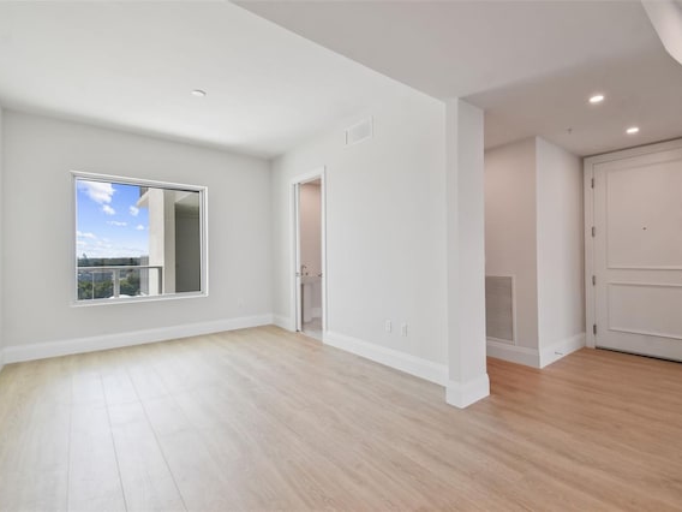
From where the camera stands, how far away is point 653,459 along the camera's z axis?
6.54ft

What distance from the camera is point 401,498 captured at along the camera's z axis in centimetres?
174

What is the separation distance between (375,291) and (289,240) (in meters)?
2.09

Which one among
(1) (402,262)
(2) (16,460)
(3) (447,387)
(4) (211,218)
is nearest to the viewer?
(2) (16,460)

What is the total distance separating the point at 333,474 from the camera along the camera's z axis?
1952mm

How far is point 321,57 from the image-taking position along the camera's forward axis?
9.35 ft

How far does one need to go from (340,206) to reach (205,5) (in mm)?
2514

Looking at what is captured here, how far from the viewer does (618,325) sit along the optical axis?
13.7 feet

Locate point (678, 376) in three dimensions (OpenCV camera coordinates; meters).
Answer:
(3.33, 1.19, 3.32)

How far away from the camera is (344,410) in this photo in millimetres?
2739

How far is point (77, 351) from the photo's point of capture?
14.6ft

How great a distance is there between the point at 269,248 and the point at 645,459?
5.28 m

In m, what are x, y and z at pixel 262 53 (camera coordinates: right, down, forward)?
(-0.63, -1.63, 2.82)

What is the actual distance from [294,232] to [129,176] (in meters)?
2.35

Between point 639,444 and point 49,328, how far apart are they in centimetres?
581

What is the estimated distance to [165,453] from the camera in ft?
7.22

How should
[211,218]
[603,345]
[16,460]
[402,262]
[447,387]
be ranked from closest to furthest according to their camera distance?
[16,460] → [447,387] → [402,262] → [603,345] → [211,218]

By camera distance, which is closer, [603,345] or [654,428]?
[654,428]

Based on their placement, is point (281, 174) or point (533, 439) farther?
point (281, 174)

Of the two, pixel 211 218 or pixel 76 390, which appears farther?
pixel 211 218

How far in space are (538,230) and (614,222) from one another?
134 centimetres

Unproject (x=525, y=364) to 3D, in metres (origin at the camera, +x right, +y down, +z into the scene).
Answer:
(2.01, 1.18, 3.73)

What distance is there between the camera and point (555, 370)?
3556 millimetres
